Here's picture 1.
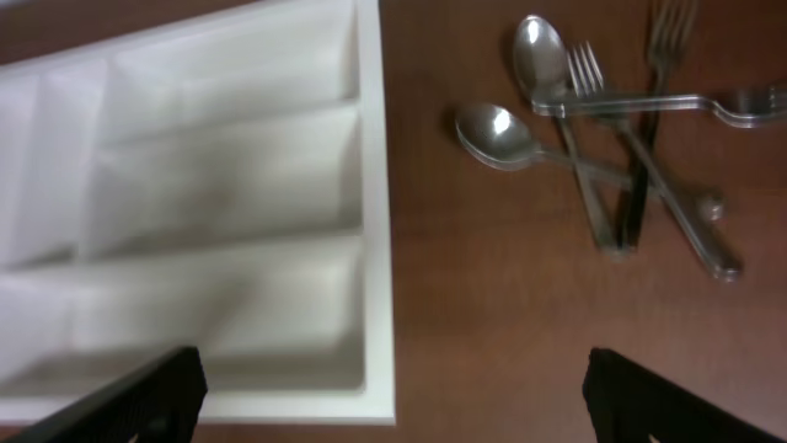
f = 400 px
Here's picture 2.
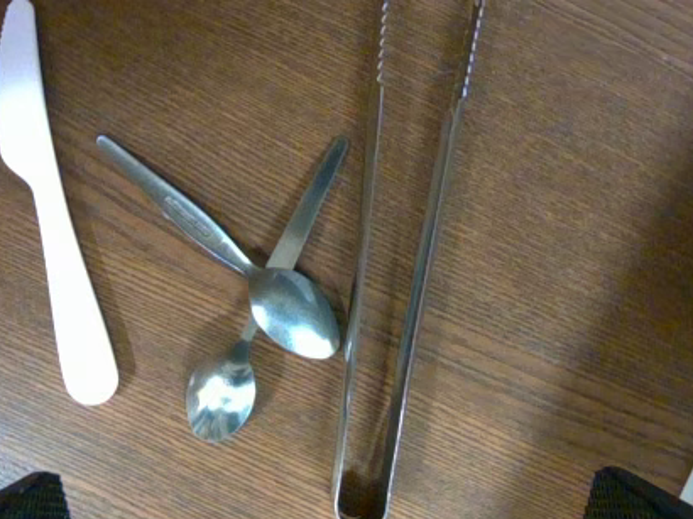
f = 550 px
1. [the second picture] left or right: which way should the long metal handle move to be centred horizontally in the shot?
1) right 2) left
1
